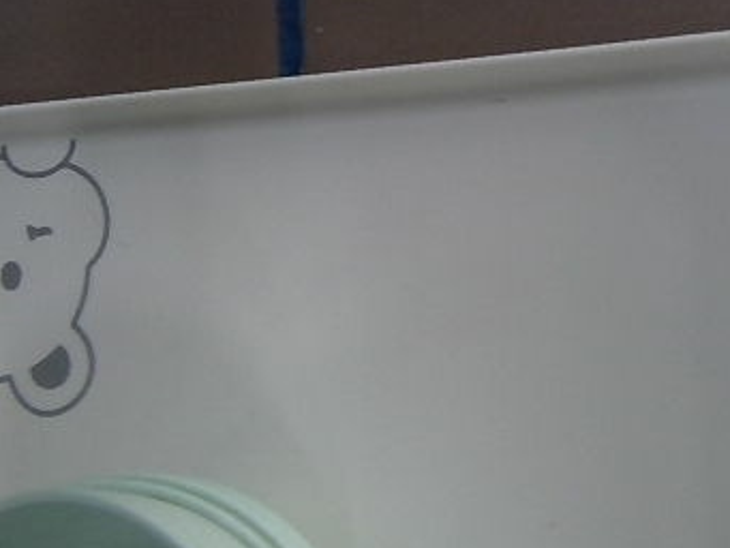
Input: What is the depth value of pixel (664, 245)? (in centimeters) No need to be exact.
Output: 29 centimeters
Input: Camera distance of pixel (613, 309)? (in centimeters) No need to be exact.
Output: 29 centimeters
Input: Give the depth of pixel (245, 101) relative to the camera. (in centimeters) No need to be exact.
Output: 33 centimeters
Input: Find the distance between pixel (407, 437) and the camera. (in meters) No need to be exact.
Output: 0.31 meters
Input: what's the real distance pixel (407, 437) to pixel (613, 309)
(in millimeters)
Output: 73 millimeters
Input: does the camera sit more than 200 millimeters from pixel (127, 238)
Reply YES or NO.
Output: YES
